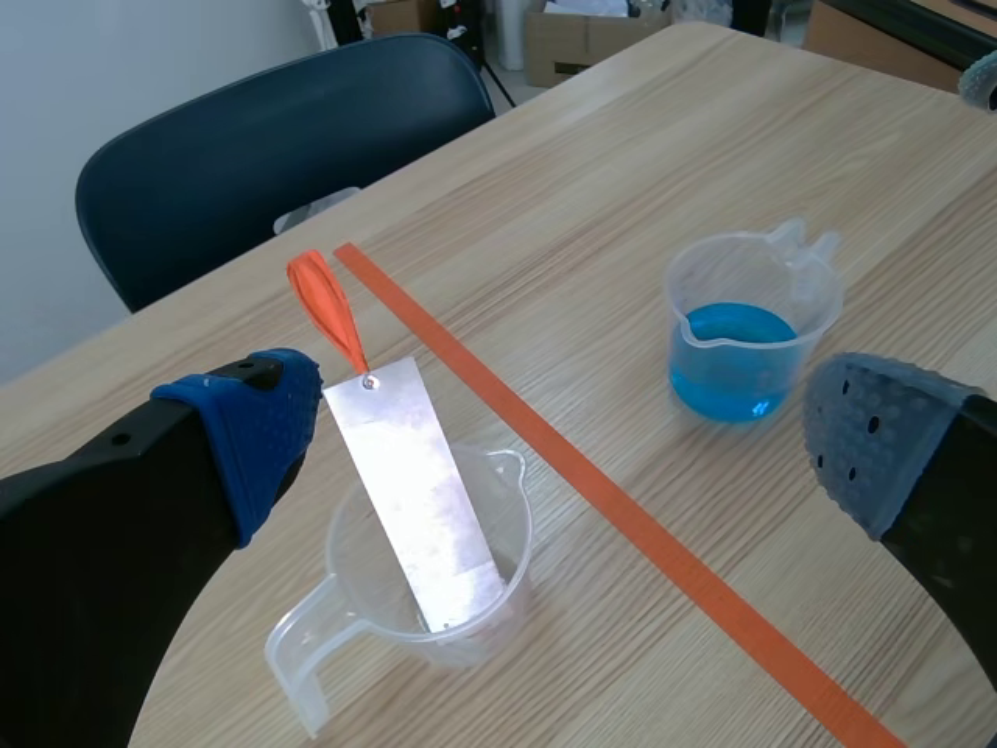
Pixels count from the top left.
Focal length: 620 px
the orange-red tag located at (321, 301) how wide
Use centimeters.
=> That'd be about 1.6 centimeters.
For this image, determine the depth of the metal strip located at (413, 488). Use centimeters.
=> It's about 29.4 centimeters away.
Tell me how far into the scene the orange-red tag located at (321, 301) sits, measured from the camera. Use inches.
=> 10.4 inches from the camera.
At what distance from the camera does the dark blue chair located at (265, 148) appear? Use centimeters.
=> Estimated at 63.2 centimeters.
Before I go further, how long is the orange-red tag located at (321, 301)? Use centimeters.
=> Roughly 5.9 centimeters.
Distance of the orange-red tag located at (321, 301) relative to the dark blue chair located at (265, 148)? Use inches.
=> 18.0 inches
